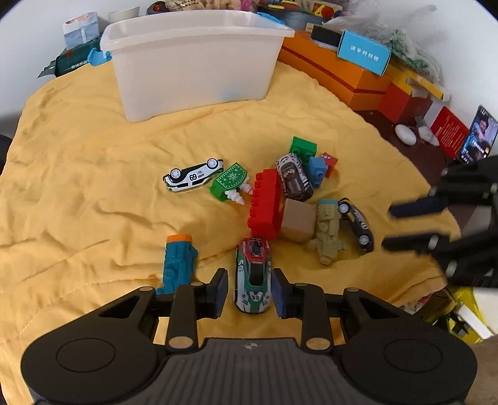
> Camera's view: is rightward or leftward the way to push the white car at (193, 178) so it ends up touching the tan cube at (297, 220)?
rightward
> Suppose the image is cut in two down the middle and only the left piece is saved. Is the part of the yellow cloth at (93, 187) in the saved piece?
yes
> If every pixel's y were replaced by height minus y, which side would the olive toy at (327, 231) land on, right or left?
right
